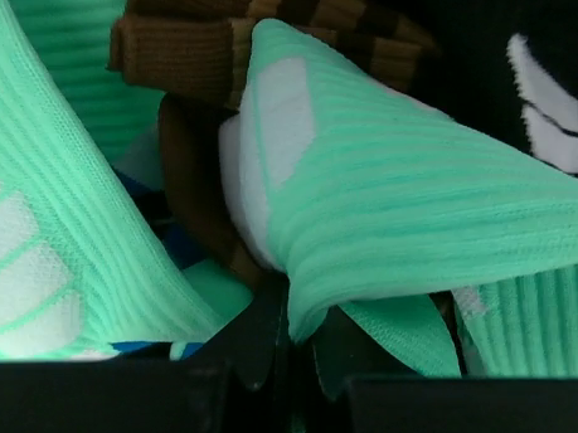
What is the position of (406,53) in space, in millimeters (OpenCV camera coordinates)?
(30, -42, 125)

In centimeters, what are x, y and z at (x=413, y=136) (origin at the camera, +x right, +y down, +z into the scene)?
(2.5, -1.6, 9.8)

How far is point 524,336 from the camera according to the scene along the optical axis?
0.371 ft

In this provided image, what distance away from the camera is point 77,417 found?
3.2 centimetres

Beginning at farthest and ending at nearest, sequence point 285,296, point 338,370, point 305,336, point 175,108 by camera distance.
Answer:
point 175,108 → point 285,296 → point 305,336 → point 338,370

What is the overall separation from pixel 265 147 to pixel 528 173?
54mm

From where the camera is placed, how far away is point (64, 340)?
0.411 feet

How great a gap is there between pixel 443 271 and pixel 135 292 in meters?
0.071

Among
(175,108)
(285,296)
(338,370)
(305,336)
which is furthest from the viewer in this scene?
(175,108)

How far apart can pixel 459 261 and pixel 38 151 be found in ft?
0.304

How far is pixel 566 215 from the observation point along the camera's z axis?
0.292 ft

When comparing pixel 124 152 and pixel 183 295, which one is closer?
pixel 183 295

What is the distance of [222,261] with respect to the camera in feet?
0.431

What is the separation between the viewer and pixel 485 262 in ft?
0.295

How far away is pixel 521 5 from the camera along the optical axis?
0.334 feet

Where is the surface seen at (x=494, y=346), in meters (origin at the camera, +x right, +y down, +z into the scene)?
(0.048, 0.031, 0.115)

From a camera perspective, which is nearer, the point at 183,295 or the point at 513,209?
the point at 513,209

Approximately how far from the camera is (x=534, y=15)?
103mm

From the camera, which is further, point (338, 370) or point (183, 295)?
point (183, 295)

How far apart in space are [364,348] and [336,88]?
2.16 inches

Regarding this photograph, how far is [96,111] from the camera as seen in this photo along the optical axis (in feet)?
0.436

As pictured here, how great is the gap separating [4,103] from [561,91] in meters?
0.130

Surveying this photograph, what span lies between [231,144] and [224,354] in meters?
0.066
